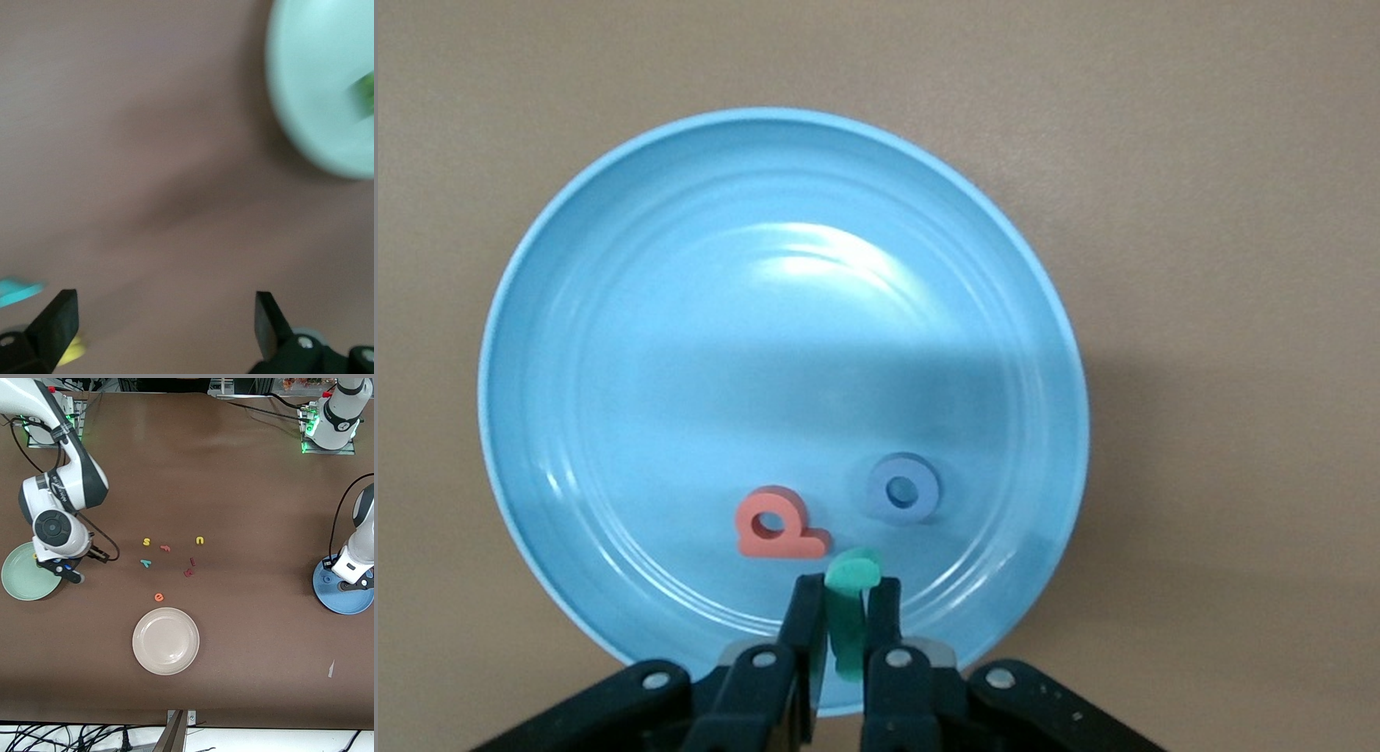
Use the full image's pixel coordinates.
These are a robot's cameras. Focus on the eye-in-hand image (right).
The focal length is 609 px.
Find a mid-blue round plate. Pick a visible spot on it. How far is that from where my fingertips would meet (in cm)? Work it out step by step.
Where the fingertips would meet: pixel (846, 612), depth ≈ 16.4 cm
Mid-blue round plate: pixel (581, 281), depth ≈ 20.4 cm
Ahead = object depth − fingertip depth = 20.4 − 16.4 = 4.0 cm
Right of the fingertips ≈ -9.2 cm
Down from the fingertips ≈ -9.7 cm
Straight-line distance = √(ahead² + right² + down²) = √(4.0² + (-9.2)² + (-9.7)²) = 14.0 cm
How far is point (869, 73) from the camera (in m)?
0.198
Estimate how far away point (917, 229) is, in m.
0.193
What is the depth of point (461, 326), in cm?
22.6
